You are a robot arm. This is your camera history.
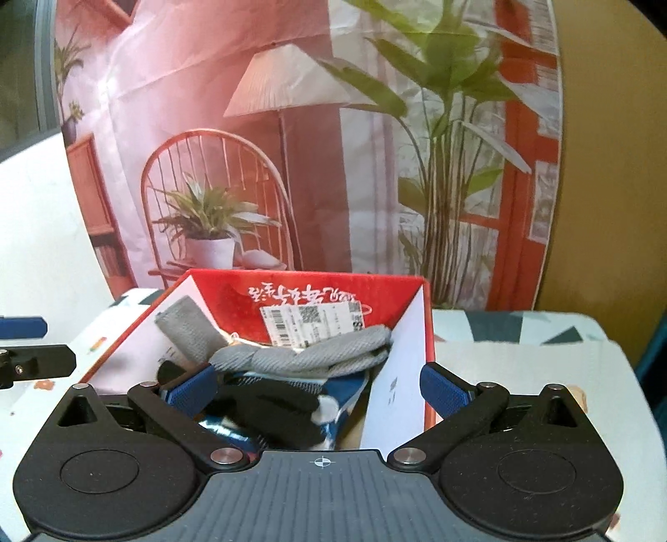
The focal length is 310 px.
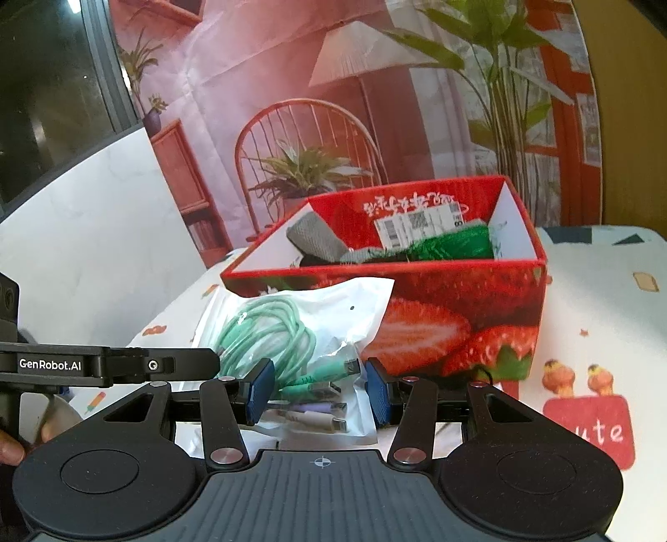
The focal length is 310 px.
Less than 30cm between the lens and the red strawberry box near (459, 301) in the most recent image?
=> yes
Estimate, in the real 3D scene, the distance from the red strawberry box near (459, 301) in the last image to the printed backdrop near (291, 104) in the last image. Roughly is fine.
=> 70cm
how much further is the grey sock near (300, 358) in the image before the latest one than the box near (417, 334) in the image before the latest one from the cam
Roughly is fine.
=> 6cm
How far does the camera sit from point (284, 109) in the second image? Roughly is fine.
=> 71cm
